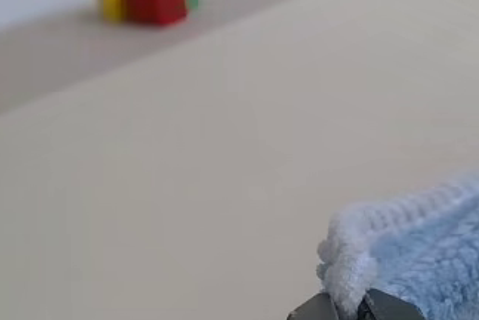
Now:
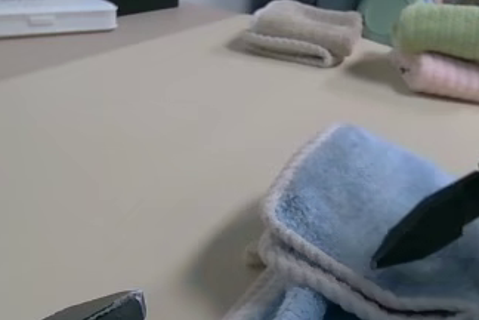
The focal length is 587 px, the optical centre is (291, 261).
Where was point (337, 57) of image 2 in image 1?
out of view
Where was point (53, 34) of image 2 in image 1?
out of view
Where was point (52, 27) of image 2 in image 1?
out of view
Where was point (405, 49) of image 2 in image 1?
out of view
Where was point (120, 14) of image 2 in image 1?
out of view
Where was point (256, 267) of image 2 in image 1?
out of view
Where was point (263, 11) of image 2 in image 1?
out of view
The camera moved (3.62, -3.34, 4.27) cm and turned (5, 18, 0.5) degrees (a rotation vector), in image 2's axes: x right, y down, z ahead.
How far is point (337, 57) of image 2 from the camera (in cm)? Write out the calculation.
In image 1: out of view, so can't triangulate
Estimated depth ≈ 66.3 cm
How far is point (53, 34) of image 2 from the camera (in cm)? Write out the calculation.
In image 1: out of view, so can't triangulate
Estimated depth ≈ 63.5 cm
